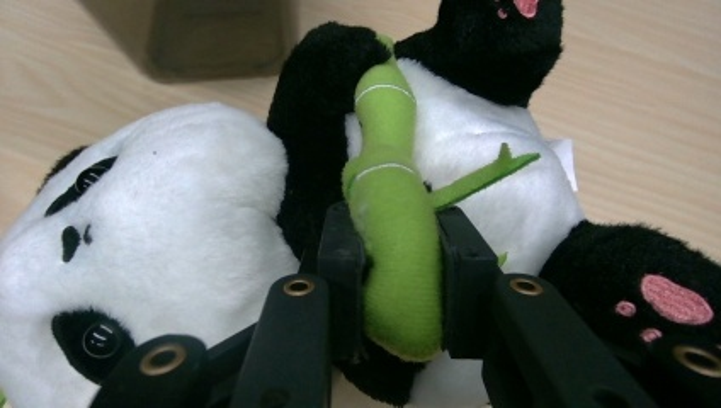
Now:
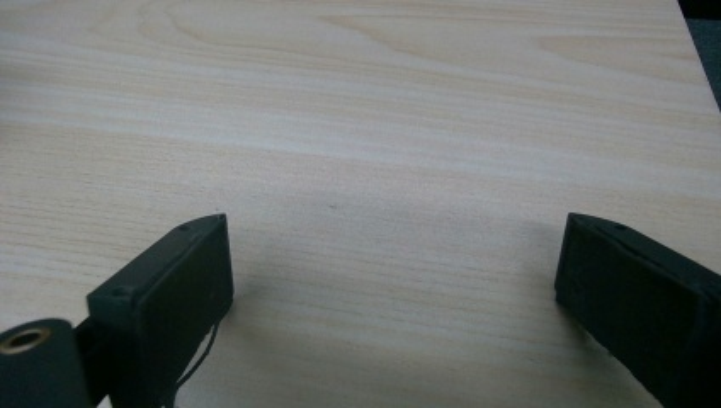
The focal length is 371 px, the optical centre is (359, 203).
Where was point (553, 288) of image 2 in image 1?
out of view
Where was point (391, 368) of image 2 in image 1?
out of view
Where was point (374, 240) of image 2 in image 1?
out of view
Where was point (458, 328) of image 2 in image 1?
out of view
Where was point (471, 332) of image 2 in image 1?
out of view
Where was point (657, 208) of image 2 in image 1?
out of view
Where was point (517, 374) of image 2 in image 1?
out of view
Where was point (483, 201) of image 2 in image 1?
out of view
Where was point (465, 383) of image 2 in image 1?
out of view
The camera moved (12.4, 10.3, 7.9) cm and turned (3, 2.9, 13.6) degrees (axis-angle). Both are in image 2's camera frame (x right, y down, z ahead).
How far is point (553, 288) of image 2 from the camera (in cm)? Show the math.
In image 1: out of view, so can't triangulate
Depth ≈ 10.0 cm
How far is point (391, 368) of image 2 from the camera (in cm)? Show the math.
In image 1: out of view, so can't triangulate
Depth ≈ 9.2 cm
